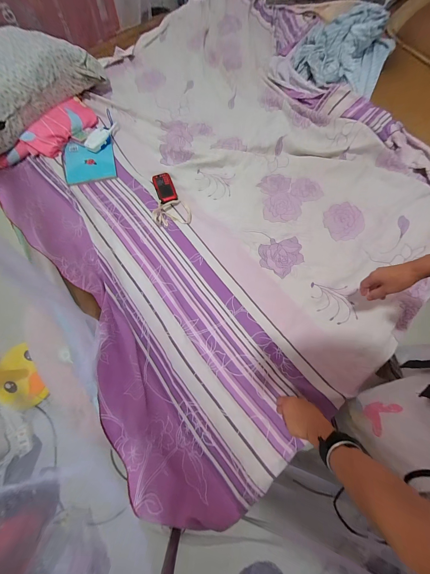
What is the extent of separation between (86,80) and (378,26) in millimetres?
1173

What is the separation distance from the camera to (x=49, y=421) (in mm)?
1043

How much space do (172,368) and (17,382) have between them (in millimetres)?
941

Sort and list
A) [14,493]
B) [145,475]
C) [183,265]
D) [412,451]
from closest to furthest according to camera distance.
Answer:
1. [412,451]
2. [145,475]
3. [183,265]
4. [14,493]

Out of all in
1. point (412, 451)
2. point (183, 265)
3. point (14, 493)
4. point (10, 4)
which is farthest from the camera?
point (10, 4)

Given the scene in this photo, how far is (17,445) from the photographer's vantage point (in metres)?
0.944

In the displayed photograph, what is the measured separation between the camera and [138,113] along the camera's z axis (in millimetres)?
898

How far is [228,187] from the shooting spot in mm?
772

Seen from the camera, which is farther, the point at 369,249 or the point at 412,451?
the point at 369,249

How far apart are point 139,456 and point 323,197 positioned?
938 millimetres

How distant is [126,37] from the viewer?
1.061 m

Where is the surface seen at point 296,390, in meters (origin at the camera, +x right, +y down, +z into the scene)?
(0.209, 0.265, 0.552)

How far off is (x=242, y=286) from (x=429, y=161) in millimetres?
789

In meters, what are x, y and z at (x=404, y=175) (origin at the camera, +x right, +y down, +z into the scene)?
(0.664, -0.389, 0.759)

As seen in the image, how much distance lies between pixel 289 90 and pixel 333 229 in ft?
2.022

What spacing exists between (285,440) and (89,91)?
1.456m

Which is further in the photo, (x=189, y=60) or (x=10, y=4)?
(x=10, y=4)

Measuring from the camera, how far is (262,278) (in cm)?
67.1

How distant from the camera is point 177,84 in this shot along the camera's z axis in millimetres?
976

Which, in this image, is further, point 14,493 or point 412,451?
point 14,493

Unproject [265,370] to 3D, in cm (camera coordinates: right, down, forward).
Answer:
(13.2, 22.0, 56.8)

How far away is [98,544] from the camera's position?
32.95 inches

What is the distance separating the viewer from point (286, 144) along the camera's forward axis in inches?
31.76
